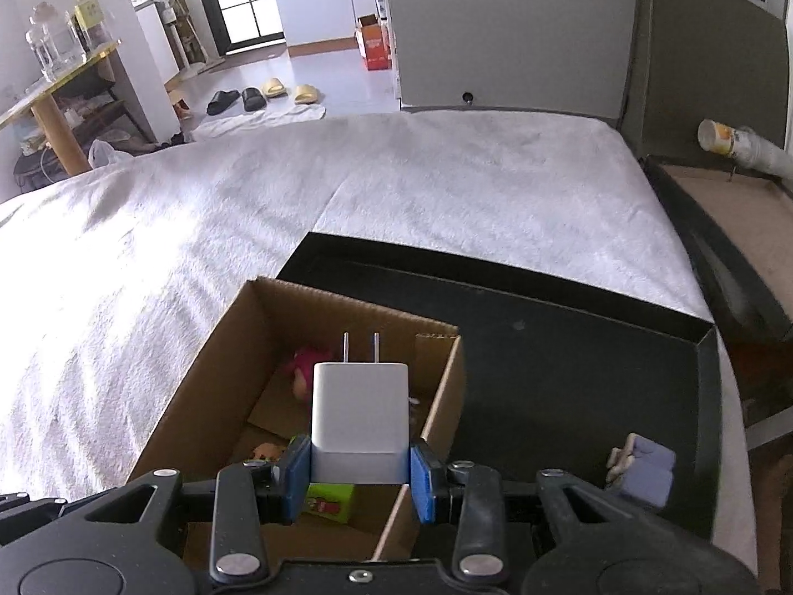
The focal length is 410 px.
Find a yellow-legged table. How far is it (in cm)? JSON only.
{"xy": [44, 108], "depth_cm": 68.8}
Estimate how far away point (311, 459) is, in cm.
12.1
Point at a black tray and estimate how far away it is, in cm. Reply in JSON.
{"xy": [570, 369], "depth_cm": 29.1}
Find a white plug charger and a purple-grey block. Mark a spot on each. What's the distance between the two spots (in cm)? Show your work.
White plug charger: pixel (359, 419), depth ≈ 12.5 cm
Purple-grey block: pixel (647, 468), depth ≈ 20.7 cm
Gap across the image ≈ 19.1 cm
Depth gap = 20.7 - 12.5 = 8.2 cm
Distance = sqrt(gap across the image^2 + depth gap^2) = sqrt(19.1^2 + 8.2^2) = 20.8 cm
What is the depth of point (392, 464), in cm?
11.9
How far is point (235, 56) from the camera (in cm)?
236.7
